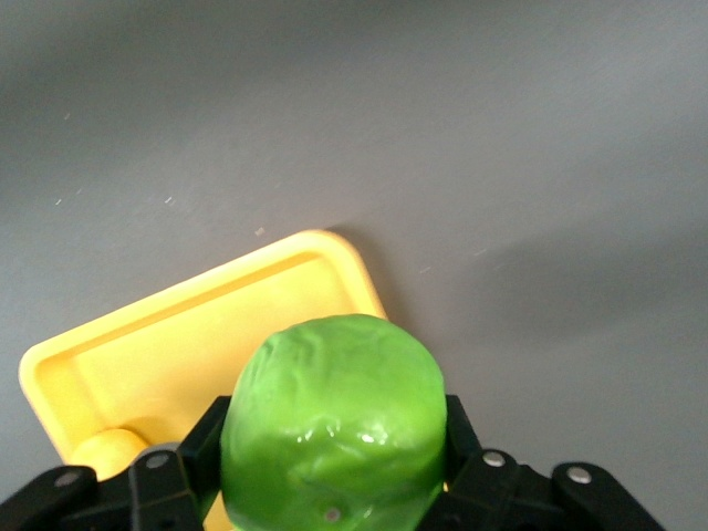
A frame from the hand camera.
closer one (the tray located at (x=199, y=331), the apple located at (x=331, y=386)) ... The apple
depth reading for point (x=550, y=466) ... 342mm
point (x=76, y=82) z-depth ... 333mm
